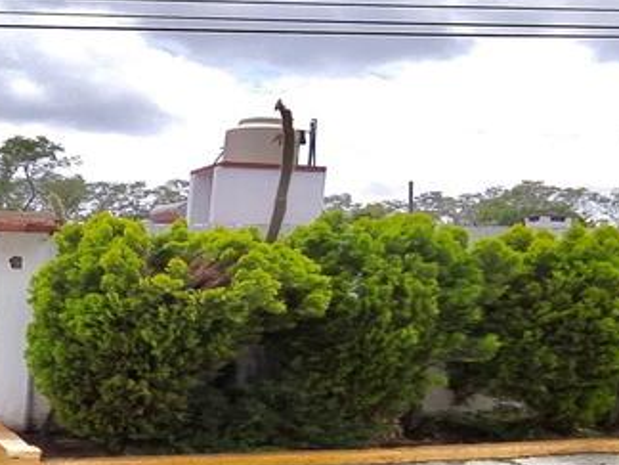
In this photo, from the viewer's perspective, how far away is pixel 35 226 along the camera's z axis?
6306 mm

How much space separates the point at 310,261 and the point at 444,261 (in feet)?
3.50

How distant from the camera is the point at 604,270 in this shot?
7.71m

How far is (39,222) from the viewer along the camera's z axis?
6325mm

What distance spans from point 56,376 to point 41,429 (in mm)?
985

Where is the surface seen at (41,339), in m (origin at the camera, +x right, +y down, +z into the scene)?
(-1.82, 0.72, 6.00)

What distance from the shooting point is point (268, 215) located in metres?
8.98

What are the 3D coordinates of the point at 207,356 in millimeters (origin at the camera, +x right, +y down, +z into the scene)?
(-700, 832, 6168)

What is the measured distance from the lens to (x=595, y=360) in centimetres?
772

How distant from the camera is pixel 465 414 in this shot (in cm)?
815

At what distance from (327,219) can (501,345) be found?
163 cm

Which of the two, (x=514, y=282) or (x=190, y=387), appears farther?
(x=514, y=282)

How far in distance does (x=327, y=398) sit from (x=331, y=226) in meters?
1.26

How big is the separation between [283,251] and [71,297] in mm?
1480

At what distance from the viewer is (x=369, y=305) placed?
664 centimetres

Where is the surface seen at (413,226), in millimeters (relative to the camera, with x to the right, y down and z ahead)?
(654, -22, 7149)

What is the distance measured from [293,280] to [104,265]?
1.27m

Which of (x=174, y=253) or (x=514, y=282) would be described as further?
(x=514, y=282)

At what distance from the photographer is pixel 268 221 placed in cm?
882

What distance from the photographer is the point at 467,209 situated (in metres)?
37.1
